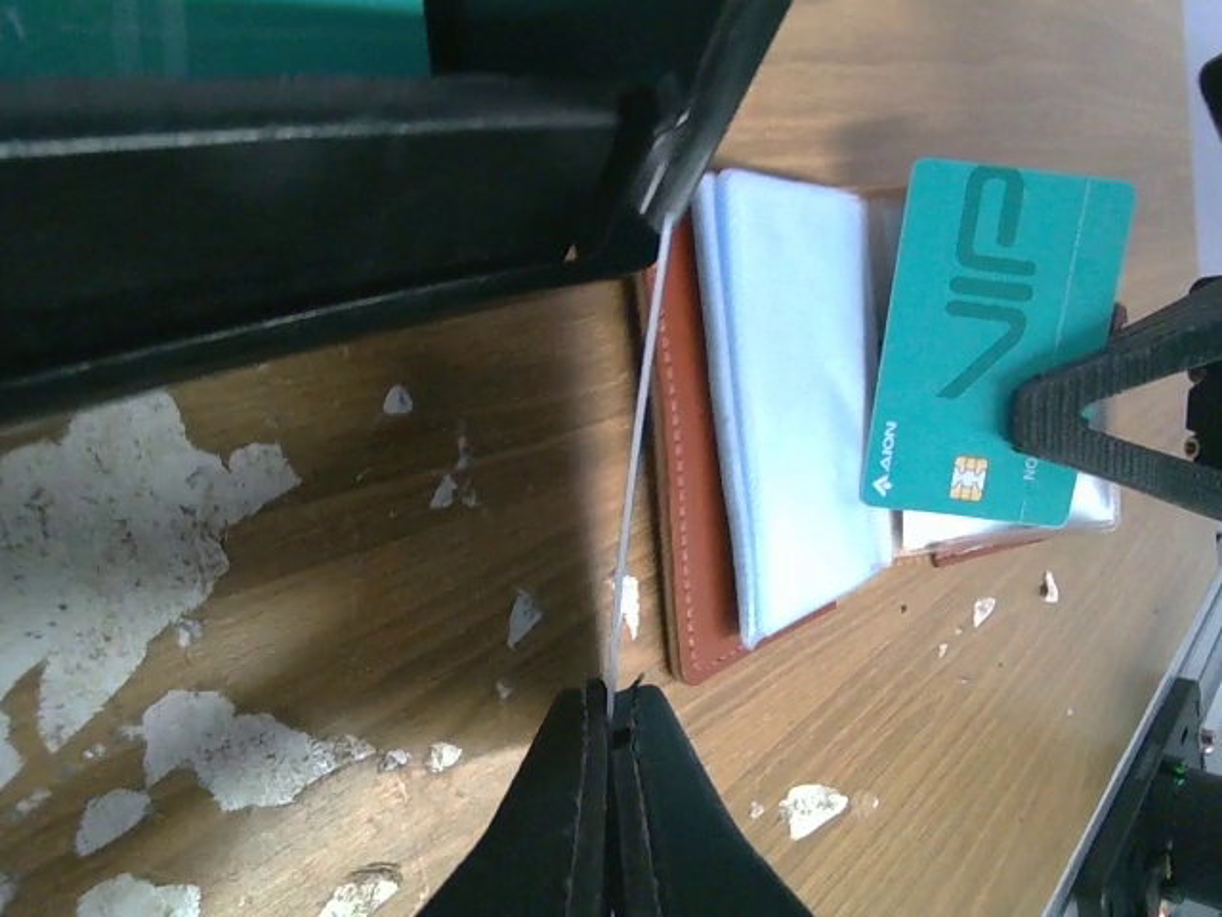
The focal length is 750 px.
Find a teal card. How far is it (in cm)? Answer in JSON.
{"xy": [1012, 253], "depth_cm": 18.0}
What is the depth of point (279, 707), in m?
0.10
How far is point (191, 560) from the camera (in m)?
0.09
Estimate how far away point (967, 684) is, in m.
0.25
